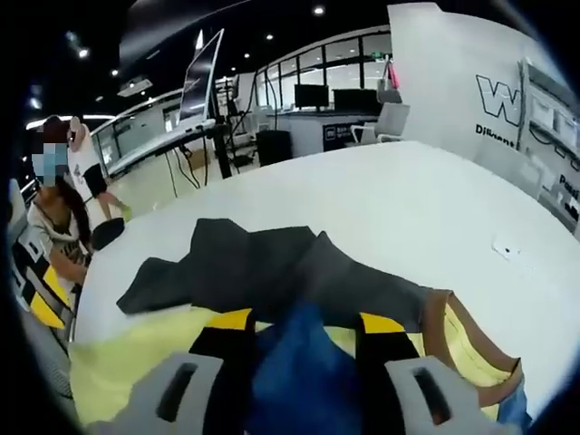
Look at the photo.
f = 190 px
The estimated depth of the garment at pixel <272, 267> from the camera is 0.169 metres.
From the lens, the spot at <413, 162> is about 0.442 metres away.
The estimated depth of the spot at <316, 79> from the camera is 3.249 metres.
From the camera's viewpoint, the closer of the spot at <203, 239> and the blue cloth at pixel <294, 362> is the blue cloth at pixel <294, 362>.
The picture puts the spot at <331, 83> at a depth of 3.060 metres.
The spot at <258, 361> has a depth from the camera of 0.100 metres.
